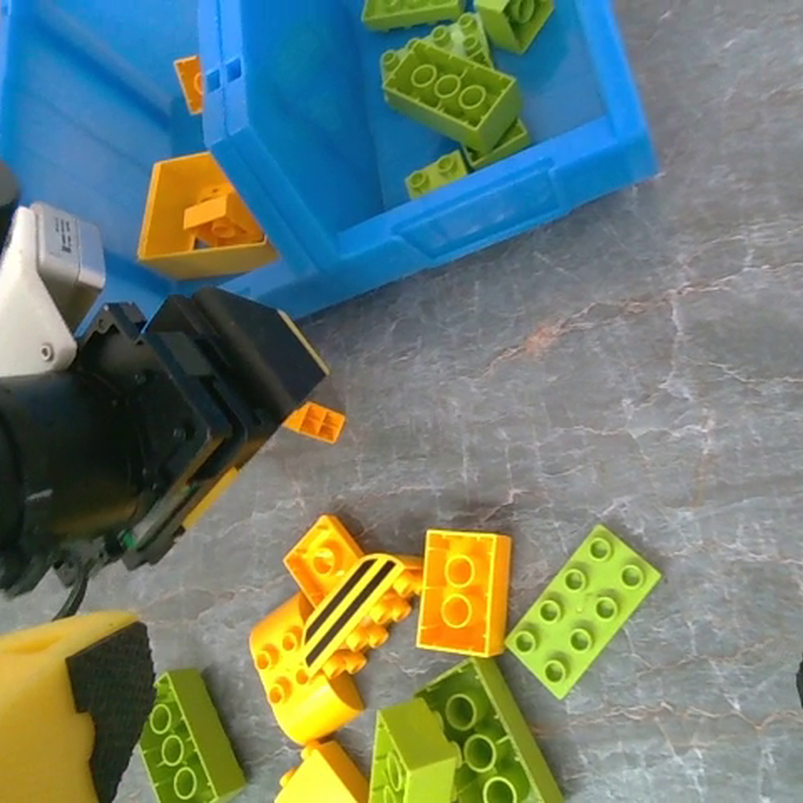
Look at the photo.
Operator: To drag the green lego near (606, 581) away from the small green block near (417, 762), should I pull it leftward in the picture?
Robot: No.
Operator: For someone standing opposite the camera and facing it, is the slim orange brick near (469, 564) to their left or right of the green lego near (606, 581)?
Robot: Right.
